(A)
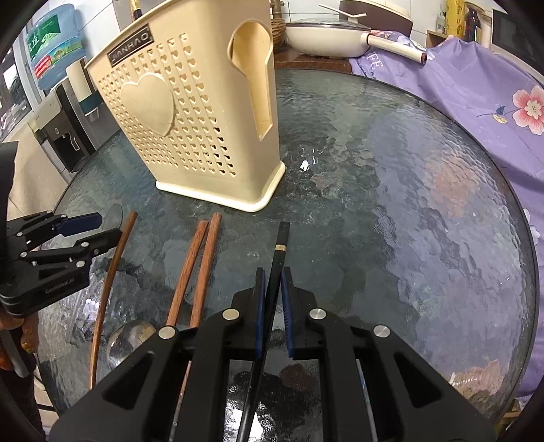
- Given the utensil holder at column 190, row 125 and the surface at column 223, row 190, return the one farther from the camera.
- Depth comparison of the utensil holder at column 190, row 125 and the surface at column 223, row 190: the farther is the surface at column 223, row 190.
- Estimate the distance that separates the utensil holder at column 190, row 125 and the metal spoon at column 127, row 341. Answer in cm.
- Taking depth into account, the utensil holder at column 190, row 125 and the metal spoon at column 127, row 341 are 16.4 cm apart.
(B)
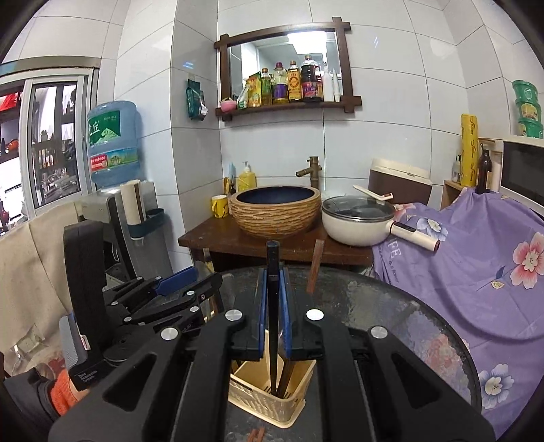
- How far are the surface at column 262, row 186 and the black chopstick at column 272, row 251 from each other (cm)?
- From the surface at column 262, row 186 to the black chopstick at column 272, row 251 it is 107.0 cm.
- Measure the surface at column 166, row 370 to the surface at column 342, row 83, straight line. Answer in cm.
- The vector from the surface at column 166, row 370 to the surface at column 342, row 83 has a length of 113.3 cm.
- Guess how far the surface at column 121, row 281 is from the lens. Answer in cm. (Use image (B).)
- The surface at column 121, row 281 has a depth from the camera of 79.5 cm.
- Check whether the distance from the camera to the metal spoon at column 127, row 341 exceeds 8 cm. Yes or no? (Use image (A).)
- Yes
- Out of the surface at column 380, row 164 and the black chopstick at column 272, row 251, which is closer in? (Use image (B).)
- For the surface at column 380, row 164 versus the black chopstick at column 272, row 251, closer to the camera is the black chopstick at column 272, row 251.
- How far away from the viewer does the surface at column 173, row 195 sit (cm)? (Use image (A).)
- The camera sees the surface at column 173, row 195 at a depth of 19.5 cm.
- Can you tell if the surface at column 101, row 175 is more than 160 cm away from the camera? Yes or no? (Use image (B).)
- No
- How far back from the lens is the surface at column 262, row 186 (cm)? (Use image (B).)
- The distance between the lens and the surface at column 262, row 186 is 117.1 cm.
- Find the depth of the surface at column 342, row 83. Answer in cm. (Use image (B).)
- The camera is separated from the surface at column 342, row 83 by 82.9 cm.
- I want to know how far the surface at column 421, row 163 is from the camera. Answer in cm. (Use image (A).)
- The surface at column 421, row 163 lies at roughly 18.3 cm from the camera.
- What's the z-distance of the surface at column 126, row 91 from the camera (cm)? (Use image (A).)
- Relative to the camera, the surface at column 126, row 91 sits at a depth of 9.7 cm.
